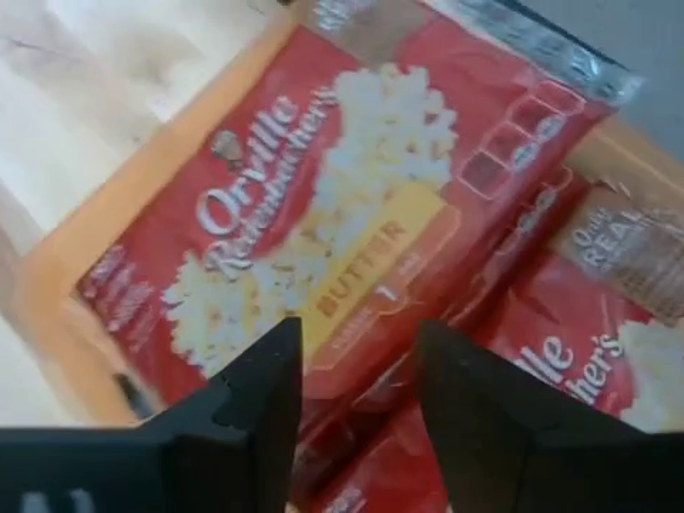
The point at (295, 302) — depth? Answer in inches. 6.1 inches
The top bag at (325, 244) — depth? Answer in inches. 6.2 inches
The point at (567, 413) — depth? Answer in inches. 2.5 inches
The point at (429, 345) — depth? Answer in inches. 3.7 inches
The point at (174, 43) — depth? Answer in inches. 10.4 inches
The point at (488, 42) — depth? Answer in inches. 6.6 inches
